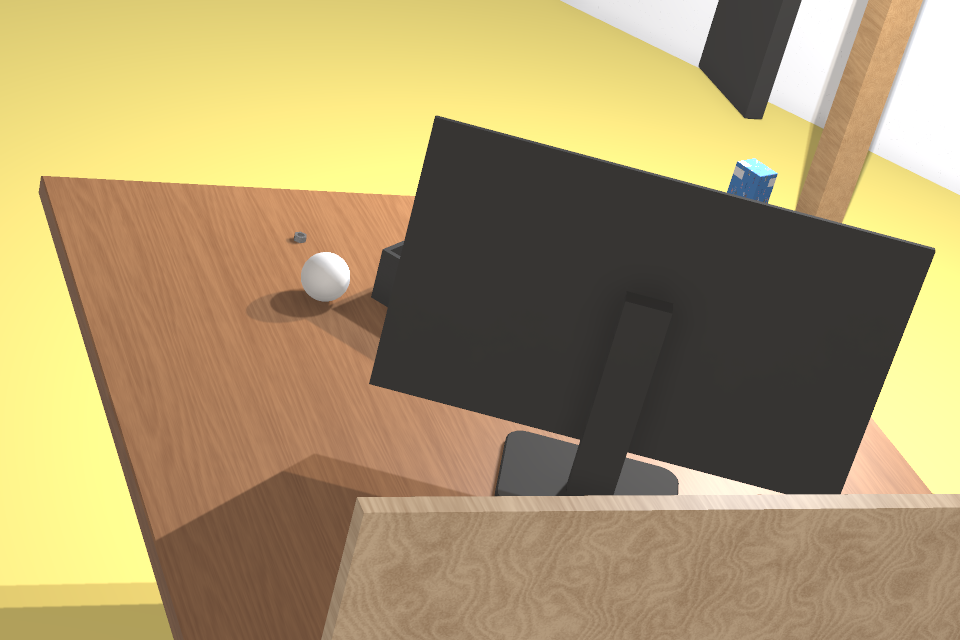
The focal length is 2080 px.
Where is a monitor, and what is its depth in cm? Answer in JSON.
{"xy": [640, 320], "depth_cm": 235.9}
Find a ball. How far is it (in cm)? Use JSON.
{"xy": [325, 276], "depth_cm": 271.4}
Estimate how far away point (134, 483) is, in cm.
232.3
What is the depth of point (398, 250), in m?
2.779
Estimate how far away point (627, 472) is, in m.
2.552
